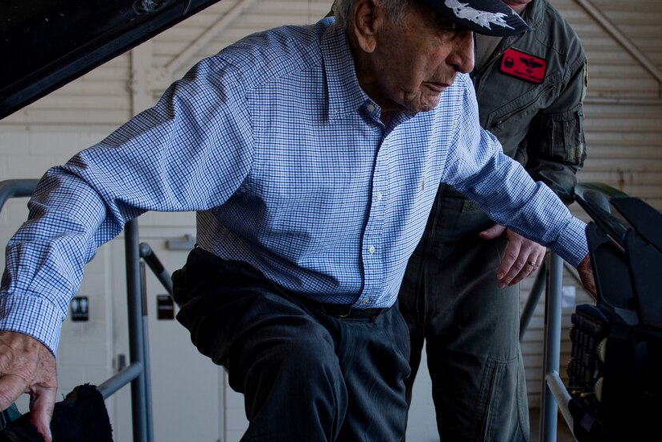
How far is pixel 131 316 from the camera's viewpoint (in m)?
3.01

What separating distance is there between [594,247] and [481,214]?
3.64ft

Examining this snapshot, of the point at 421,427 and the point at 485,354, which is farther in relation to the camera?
the point at 421,427

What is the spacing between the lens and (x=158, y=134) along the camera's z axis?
1.70 m

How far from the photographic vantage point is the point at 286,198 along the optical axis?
1.87 metres

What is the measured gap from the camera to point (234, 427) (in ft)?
21.5

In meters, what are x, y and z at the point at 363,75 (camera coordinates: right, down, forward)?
(0.07, -0.27, 1.91)

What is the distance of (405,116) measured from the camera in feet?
6.36

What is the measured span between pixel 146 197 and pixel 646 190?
271 inches

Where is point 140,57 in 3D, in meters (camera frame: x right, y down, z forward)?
(-1.31, -1.14, 7.34)

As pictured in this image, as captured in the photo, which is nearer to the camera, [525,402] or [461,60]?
[461,60]

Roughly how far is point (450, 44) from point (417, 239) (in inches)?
19.7

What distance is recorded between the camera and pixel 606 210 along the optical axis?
1602 mm

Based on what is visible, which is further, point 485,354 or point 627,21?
point 627,21

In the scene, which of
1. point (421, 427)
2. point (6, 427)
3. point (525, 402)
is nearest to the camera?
point (6, 427)

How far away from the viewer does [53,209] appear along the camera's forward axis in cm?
153

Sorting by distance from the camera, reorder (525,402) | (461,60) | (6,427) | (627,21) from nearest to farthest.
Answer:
(6,427), (461,60), (525,402), (627,21)

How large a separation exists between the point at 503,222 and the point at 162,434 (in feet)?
15.1

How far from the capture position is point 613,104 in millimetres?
7865

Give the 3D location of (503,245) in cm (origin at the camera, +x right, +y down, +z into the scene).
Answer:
(47, 7, 267)

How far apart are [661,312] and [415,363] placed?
1069mm

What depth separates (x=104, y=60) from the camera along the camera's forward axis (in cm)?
240

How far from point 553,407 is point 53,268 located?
1.88 meters
